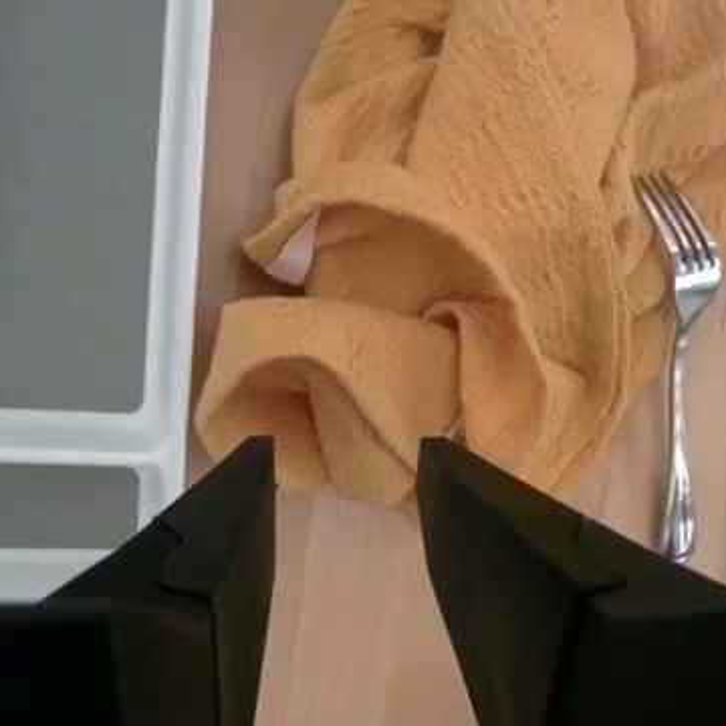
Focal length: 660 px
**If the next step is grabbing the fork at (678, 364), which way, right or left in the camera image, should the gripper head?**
right

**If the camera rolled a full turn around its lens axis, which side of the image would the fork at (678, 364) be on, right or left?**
right

